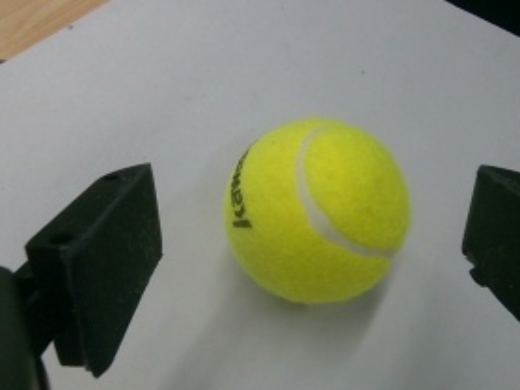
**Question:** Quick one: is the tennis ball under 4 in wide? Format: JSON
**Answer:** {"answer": true}

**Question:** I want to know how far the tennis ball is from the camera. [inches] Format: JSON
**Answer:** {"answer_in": 4.7}

